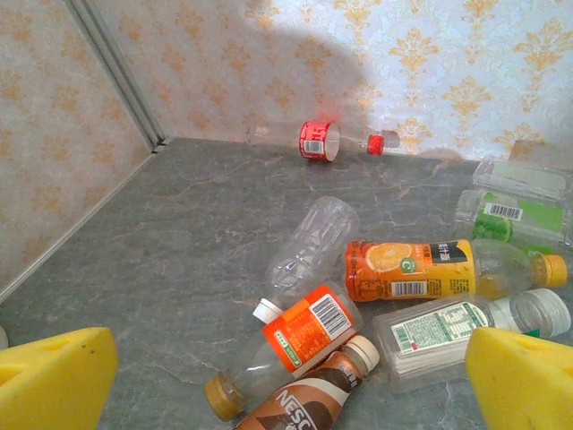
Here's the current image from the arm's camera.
Figure out the three-component gripper-frame offset to the brown coffee bottle located at 309,404.
[A] right by 1.5 centimetres, down by 18.7 centimetres and forward by 11.4 centimetres
[B] right by 1.5 centimetres, up by 18.7 centimetres and forward by 11.4 centimetres
A

Would a move to the left bring the gripper in line with the orange-labelled bottle located at 309,327?
[A] No
[B] Yes
A

Would you need to slide right to line up with the orange juice bottle located at 407,270?
[A] No
[B] Yes
B

In the approach direction, what's the distance between the fingertips and the orange juice bottle located at 407,270?
[A] 30.6 centimetres
[B] 43.6 centimetres
[C] 62.0 centimetres
[D] 21.5 centimetres
D

Along the gripper's forward direction, how far do the fingertips have left to the orange-labelled bottle located at 309,327?
[A] 36.3 centimetres
[B] 76.3 centimetres
[C] 160.3 centimetres
[D] 17.3 centimetres
D

